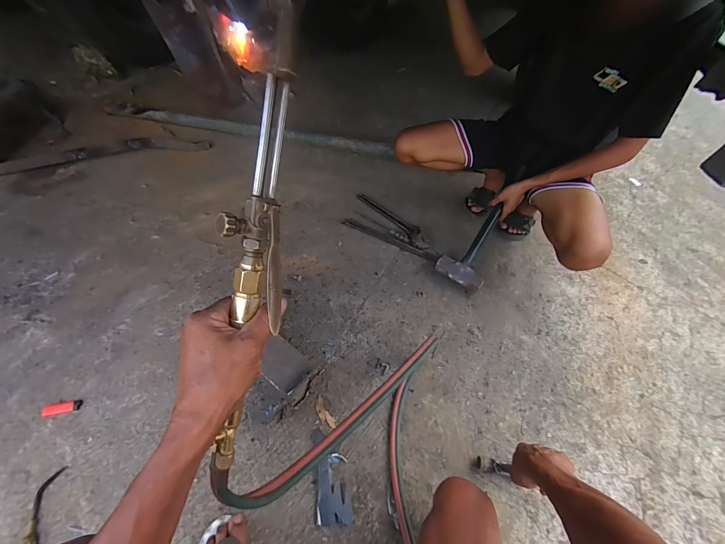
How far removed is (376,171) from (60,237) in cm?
115.7

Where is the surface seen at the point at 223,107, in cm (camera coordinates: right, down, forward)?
(-15.8, -18.7, 36.3)

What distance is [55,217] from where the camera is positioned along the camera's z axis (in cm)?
111.3

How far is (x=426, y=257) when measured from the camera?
1.10 metres

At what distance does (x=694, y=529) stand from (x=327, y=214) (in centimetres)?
126.7

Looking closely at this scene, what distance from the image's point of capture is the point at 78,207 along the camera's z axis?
1.15 m

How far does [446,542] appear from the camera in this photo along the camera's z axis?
0.51 meters

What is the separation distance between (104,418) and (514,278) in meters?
1.20

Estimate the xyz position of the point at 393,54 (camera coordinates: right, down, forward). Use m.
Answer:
(0.211, -1.461, 2.145)

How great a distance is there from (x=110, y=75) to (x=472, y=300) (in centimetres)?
217.0

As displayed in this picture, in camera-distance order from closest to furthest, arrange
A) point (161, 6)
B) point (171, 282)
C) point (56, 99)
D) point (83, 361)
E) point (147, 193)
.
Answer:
point (161, 6) < point (83, 361) < point (171, 282) < point (147, 193) < point (56, 99)

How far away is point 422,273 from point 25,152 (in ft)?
5.48

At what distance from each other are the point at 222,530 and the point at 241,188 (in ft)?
3.59

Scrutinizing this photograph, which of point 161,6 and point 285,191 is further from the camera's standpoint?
point 285,191

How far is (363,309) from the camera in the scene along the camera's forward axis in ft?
3.19

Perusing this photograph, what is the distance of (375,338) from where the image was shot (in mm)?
915

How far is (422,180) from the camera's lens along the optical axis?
1.33 metres

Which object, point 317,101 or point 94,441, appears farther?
point 317,101

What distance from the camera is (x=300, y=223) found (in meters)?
1.18

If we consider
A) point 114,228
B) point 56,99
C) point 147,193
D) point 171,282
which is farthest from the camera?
point 56,99

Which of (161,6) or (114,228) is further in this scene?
(114,228)

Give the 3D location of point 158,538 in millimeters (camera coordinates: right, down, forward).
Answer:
(-158, 207, 248)

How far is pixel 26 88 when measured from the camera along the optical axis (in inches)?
52.69
